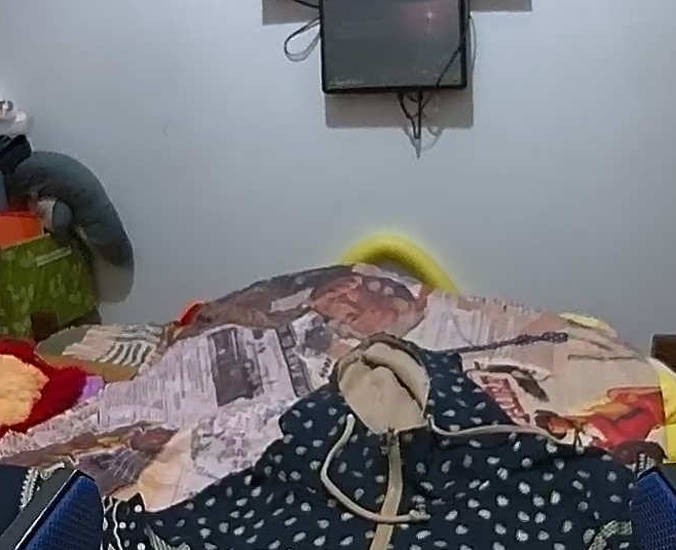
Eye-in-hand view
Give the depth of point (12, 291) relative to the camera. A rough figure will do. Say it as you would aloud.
one hundred sixty-six centimetres

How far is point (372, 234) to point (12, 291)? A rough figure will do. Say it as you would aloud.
one hundred seven centimetres

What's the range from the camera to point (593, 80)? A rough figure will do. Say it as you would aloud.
one hundred fifty-seven centimetres

